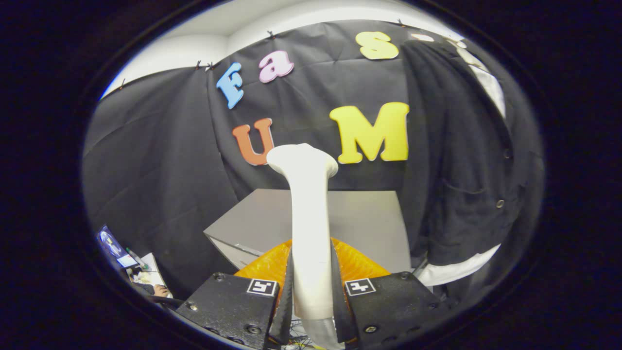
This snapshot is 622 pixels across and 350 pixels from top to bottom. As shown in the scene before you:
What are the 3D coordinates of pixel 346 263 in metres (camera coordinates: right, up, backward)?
(0.022, -0.069, -0.093)

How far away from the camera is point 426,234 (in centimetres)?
27.2

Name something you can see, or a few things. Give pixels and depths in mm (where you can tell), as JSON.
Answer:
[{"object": "lit screen", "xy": [114, 248]}, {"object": "grey table", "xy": [369, 218], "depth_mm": 356}, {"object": "dark buttoned garment", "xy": [461, 160]}, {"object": "garment steamer", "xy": [308, 228]}]

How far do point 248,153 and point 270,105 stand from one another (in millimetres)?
346

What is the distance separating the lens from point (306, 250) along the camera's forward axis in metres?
0.10

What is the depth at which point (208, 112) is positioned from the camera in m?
0.76

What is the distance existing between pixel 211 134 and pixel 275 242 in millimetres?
922

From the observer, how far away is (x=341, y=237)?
310mm

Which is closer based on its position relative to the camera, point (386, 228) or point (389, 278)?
point (389, 278)

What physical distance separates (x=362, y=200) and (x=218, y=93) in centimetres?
107.6

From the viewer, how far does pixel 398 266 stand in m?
0.20

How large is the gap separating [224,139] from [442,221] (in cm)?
108.9

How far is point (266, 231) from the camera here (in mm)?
352

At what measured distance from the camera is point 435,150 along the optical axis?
0.21m

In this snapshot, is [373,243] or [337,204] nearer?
[373,243]

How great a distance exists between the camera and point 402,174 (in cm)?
67.9

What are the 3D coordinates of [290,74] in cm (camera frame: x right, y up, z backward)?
(-11.8, 56.6, -58.2)

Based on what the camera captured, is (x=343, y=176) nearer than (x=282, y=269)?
No
